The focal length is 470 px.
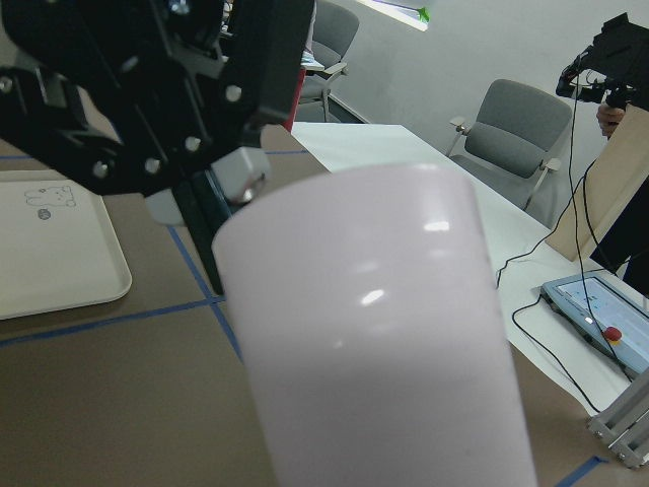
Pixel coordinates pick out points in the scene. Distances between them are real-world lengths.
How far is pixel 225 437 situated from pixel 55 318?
0.245 m

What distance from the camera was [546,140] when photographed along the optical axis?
245.5 cm

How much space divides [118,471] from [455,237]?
43.1 cm

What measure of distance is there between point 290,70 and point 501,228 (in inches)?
48.44

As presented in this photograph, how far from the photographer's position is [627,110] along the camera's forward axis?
3.564 ft

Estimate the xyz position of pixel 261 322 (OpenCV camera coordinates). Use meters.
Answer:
(-0.016, 0.020, 0.115)

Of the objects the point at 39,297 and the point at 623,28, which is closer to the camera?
the point at 39,297

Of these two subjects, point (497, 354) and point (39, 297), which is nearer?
point (497, 354)

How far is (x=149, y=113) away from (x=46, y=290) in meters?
0.504

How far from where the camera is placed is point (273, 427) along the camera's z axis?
0.118 m

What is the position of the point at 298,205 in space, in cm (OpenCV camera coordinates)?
(-0.6, -0.9, 11.0)

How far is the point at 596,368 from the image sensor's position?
898mm

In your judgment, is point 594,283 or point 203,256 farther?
point 594,283

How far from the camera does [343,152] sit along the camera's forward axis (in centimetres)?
141.3

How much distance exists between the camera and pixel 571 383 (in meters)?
0.848

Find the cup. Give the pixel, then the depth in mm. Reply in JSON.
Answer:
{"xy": [375, 335], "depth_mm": 103}

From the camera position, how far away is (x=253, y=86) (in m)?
0.151

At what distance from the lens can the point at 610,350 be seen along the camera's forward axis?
914mm
